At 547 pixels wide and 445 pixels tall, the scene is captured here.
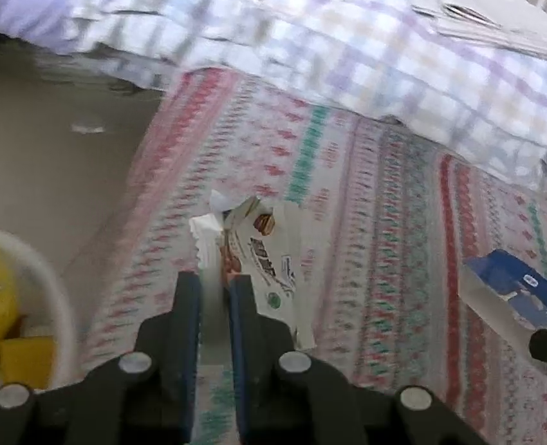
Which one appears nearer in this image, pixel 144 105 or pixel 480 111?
pixel 480 111

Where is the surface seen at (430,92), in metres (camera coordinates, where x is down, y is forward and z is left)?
(-0.127, 0.368, -0.165)

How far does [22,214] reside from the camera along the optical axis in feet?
1.91

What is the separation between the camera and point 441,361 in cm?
26.9

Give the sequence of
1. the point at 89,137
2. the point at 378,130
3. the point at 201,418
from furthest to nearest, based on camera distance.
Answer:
the point at 89,137
the point at 378,130
the point at 201,418

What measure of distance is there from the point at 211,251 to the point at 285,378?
67 millimetres

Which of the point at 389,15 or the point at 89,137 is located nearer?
the point at 389,15

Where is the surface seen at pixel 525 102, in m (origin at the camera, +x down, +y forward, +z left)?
(-0.121, 0.359, -0.284)

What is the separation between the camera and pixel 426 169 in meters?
0.41

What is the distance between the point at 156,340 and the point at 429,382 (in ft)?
0.78

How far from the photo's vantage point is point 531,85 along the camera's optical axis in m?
0.36

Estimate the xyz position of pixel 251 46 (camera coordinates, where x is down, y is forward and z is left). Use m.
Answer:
(-0.185, 0.389, 0.019)

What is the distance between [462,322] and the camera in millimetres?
299

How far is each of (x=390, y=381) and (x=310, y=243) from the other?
12.2 centimetres

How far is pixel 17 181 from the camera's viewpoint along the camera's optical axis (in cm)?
61.6

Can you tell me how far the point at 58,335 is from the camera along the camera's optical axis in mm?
208

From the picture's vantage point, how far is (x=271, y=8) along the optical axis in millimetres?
392

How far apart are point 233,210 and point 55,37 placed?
0.58 meters

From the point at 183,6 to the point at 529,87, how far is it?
1.294ft

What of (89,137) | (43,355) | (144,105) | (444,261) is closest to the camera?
(43,355)

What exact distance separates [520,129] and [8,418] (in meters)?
0.47

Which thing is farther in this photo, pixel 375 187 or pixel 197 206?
pixel 375 187

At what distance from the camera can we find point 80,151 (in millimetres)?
709
